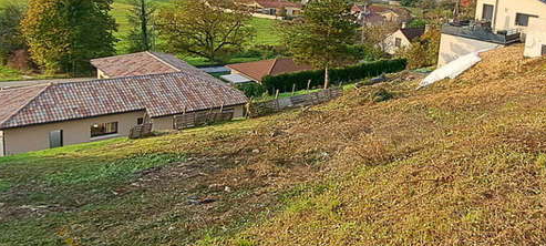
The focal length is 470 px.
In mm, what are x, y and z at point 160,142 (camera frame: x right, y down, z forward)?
(-2846, 436, 14207)

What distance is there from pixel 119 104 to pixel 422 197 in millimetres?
18307

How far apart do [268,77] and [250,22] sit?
1020 inches

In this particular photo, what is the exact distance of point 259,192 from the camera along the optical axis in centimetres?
719

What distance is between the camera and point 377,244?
4428mm

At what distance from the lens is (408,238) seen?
14.1 feet

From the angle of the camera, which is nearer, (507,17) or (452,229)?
(452,229)

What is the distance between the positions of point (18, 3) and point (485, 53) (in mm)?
42909

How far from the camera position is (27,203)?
29.0 feet

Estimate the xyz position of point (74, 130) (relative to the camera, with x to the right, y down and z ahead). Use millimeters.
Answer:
(-7439, 99, 21233)

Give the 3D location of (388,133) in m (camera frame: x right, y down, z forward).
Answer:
(2.28, 0.20, 8.91)

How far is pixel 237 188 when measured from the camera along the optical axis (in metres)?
7.61

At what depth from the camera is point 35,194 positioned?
9.37m

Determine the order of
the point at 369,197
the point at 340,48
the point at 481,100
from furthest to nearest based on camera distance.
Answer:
the point at 340,48 > the point at 481,100 > the point at 369,197

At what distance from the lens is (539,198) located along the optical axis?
4409 millimetres

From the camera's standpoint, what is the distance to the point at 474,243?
12.7ft

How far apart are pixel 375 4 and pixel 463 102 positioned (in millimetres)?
68239

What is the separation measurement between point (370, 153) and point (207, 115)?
13435mm

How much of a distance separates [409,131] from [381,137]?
0.61 meters

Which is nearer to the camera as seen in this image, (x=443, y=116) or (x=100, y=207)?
(x=100, y=207)

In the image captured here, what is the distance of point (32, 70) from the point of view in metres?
41.7

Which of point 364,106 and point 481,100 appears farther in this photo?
point 364,106

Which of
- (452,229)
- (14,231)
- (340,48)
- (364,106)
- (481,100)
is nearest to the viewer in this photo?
(452,229)
